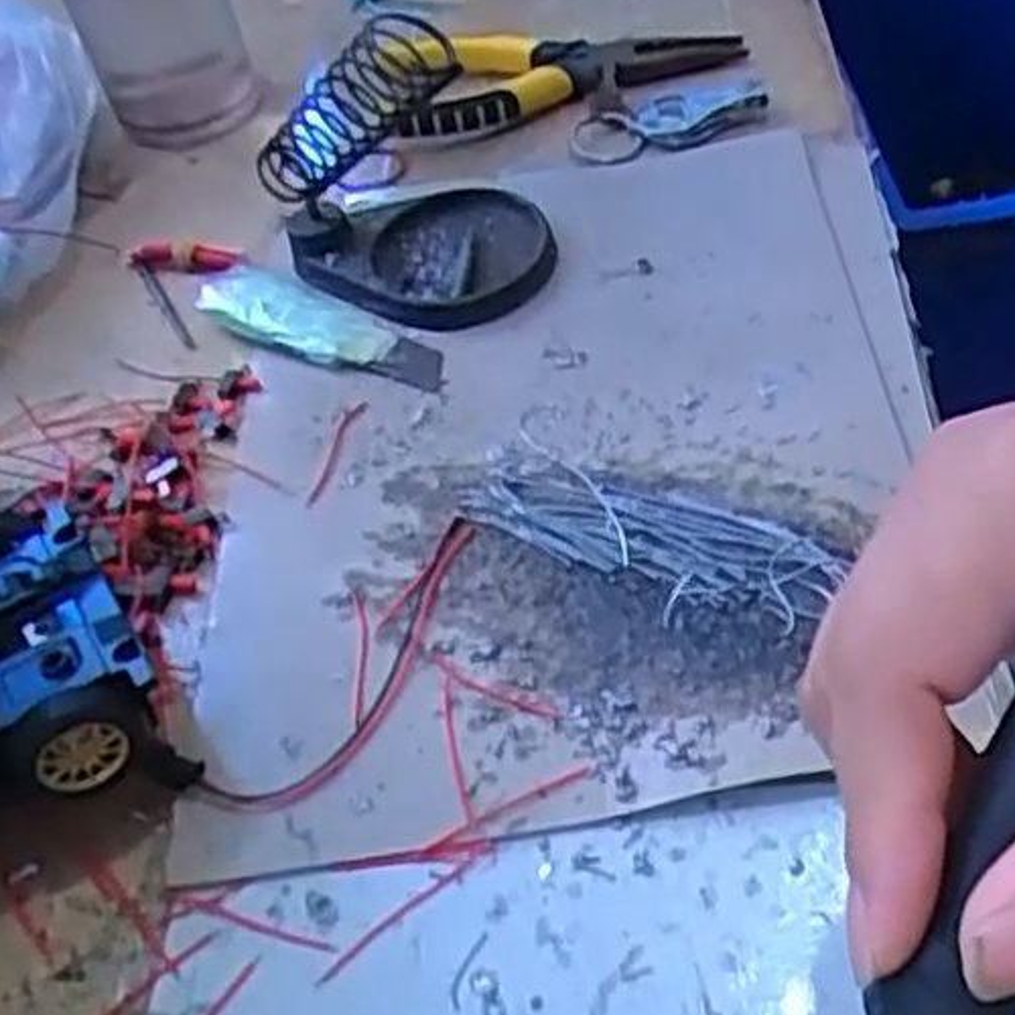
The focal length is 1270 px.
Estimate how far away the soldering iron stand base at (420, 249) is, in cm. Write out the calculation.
Edge pixels: (298, 277), (555, 237)
Physical span parallel to the image plane ≈ 9.4 cm
Span in pixels = √((555 − 298)² + (277 − 237)²) = 260 px
Distance = focal length × physical span / span in pixels = 1270 × 9.4 / 260 = 45.9 cm
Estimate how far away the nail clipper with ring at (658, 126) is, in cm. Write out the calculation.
Edge pixels: (569, 144), (770, 101)
Physical span parallel to the image plane ≈ 8.3 cm
Span in pixels = √((770 − 569)² + (144 − 101)²) = 206 px
Distance = focal length × physical span / span in pixels = 1270 × 8.3 / 206 = 51.2 cm
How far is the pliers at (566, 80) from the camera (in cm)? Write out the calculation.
Edge pixels: (397, 133), (748, 51)
Physical span parallel to the image plane ≈ 15.2 cm
Span in pixels = √((748 − 397)² + (133 − 51)²) = 360 px
Distance = focal length × physical span / span in pixels = 1270 × 15.2 / 360 = 53.6 cm
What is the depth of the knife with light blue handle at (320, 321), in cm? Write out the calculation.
Edge pixels: (199, 288), (442, 374)
Physical span parallel to the image plane ≈ 9.0 cm
Span in pixels = √((442 − 199)² + (374 − 288)²) = 258 px
Distance = focal length × physical span / span in pixels = 1270 × 9.0 / 258 = 44.3 cm
